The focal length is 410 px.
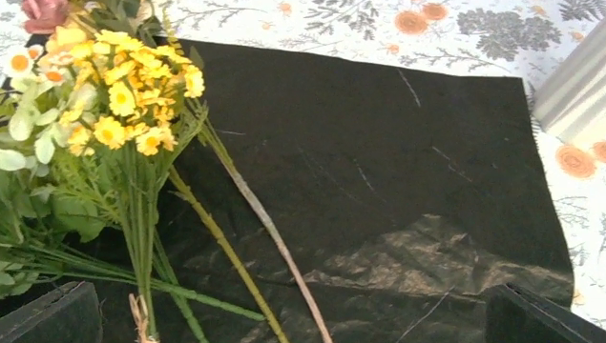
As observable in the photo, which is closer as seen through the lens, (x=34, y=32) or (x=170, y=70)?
(x=170, y=70)

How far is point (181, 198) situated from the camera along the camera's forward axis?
1.218ft

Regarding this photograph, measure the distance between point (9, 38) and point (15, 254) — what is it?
0.972 ft

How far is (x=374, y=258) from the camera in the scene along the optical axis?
1.186ft

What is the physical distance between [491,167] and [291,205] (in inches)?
7.84

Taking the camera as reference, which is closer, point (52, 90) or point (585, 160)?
point (52, 90)

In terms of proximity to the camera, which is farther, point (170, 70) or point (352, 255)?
point (352, 255)

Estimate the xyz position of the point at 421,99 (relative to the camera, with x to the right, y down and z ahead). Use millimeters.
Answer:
(127, -78, 449)

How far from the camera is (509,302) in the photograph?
8.8 centimetres

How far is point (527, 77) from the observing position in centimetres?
48.3

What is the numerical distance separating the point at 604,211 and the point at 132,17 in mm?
517

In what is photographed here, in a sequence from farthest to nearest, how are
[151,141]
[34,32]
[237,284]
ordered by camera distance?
[34,32] > [237,284] > [151,141]

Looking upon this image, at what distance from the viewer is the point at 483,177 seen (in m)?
0.40

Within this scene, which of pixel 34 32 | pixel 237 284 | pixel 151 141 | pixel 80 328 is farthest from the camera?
pixel 34 32

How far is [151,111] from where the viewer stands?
0.29 meters

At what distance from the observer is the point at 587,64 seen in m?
0.38

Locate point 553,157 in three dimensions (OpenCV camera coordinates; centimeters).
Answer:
(25.7, -1.5, 43.3)

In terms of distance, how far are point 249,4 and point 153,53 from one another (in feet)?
0.79

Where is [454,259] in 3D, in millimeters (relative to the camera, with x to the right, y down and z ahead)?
(130, 76, 364)

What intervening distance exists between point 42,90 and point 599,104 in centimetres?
47.5

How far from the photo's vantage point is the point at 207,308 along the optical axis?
0.33m

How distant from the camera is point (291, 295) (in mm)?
341

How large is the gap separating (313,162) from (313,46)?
156mm
